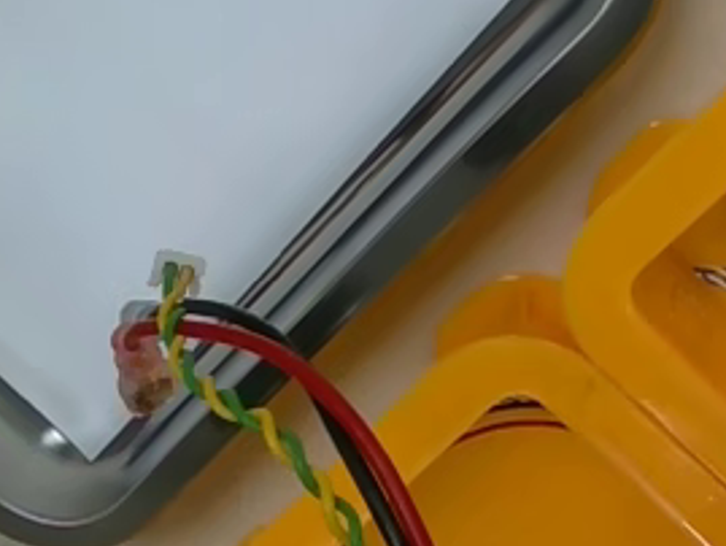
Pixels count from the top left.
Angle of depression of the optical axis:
68 degrees
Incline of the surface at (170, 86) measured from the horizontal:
0 degrees
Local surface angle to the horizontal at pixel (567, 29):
70 degrees
